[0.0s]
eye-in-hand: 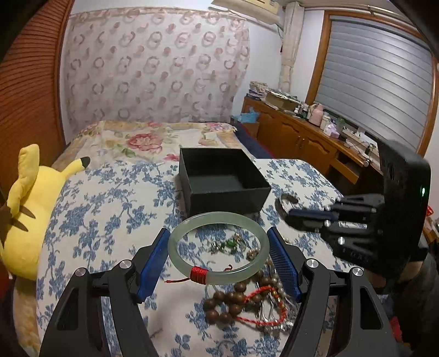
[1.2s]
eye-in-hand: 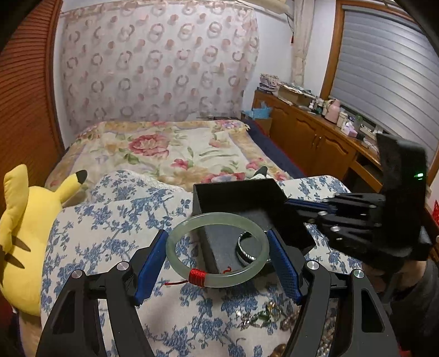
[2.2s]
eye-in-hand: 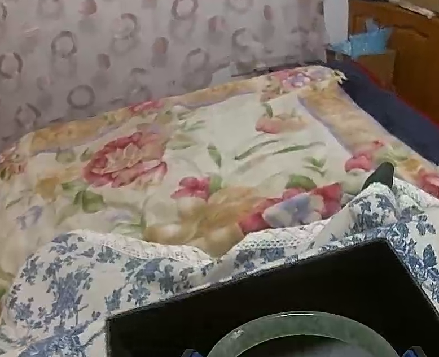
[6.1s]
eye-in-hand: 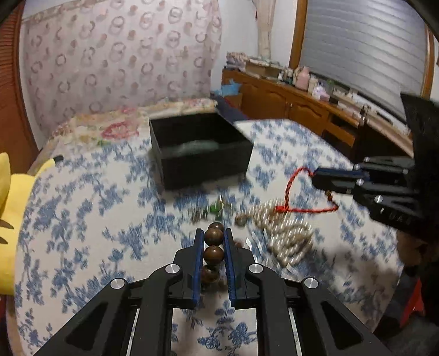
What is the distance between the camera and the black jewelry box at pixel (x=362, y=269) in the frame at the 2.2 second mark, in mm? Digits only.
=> 141
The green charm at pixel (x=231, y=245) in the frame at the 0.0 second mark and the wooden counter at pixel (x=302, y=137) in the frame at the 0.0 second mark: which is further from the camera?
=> wooden counter
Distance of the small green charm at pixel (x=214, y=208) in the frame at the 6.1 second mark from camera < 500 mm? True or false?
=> True.
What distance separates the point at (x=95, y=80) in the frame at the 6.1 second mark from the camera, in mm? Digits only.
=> 1356
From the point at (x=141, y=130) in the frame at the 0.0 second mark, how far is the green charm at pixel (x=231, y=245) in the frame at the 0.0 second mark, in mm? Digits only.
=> 1223
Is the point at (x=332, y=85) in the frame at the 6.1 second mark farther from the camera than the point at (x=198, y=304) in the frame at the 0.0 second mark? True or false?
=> True.
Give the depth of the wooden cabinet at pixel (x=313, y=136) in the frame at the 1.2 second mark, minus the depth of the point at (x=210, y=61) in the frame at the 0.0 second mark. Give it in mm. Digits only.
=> -285
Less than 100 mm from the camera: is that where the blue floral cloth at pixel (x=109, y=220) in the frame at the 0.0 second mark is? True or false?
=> False.
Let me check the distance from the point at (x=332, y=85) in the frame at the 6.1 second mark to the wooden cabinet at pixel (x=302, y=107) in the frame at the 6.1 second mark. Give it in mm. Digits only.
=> 470
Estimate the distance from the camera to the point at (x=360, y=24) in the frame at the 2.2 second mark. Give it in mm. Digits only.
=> 1820
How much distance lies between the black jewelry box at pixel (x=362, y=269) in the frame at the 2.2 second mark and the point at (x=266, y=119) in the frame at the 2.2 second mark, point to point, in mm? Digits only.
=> 894
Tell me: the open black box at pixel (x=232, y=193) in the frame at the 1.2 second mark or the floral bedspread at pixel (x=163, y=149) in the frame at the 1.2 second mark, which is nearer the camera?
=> open black box
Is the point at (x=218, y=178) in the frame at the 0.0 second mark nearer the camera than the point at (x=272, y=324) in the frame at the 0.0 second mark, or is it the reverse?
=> point at (x=272, y=324) in the frame at the 0.0 second mark
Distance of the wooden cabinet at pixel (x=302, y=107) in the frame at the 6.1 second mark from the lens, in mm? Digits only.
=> 1322
